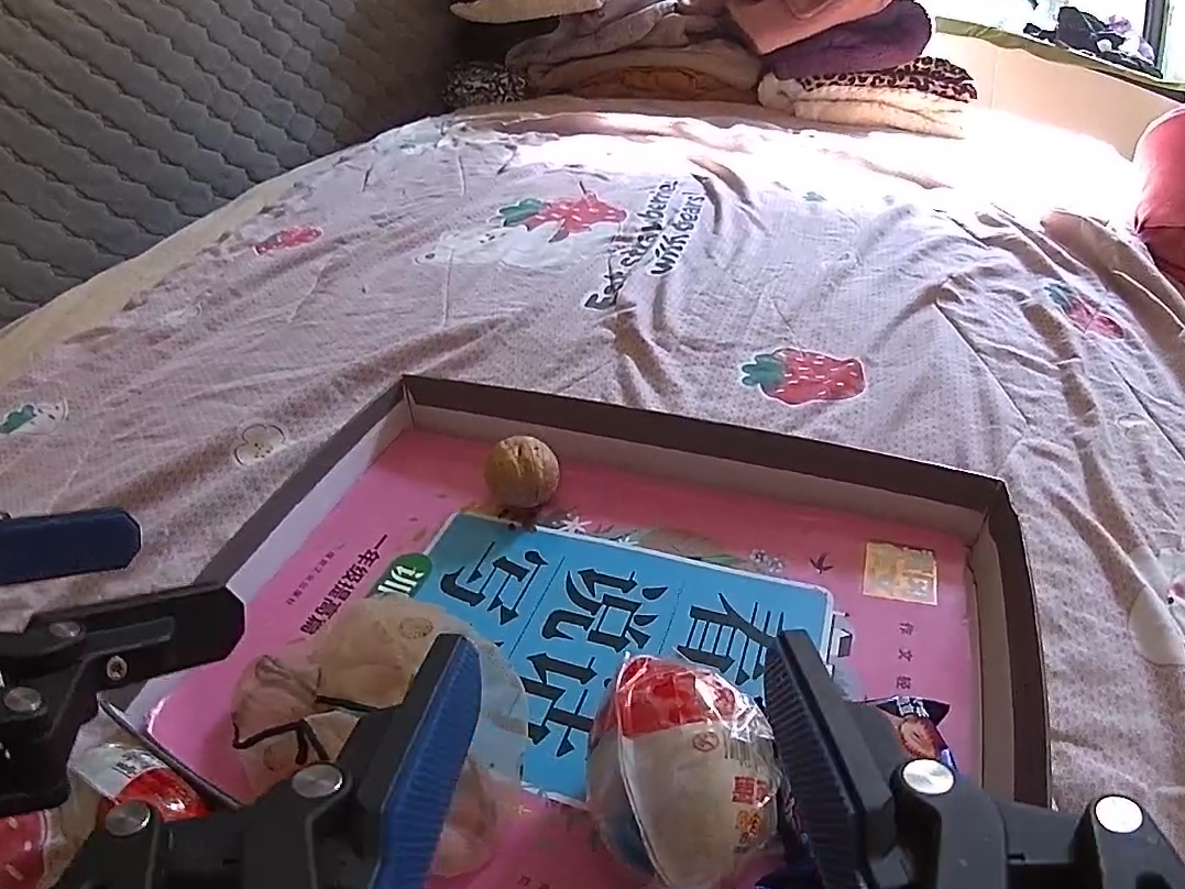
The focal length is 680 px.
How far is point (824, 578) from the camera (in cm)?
26.6
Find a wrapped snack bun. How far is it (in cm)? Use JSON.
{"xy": [690, 783], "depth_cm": 15.3}
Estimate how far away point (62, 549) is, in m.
0.15
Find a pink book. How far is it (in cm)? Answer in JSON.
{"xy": [415, 497], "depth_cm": 30.9}
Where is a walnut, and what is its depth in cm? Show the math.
Location: (522, 470)
Opposite edges: (484, 473), (559, 473)
Apparent size = 559 − 484 = 75 px
True size ≈ 3.3 cm
Depth = focal length × true size / apparent size = 680 × 3.3 / 75 = 29.9 cm
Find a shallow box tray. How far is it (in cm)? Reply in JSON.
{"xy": [1009, 552], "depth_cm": 24.5}
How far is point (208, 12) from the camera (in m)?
0.64
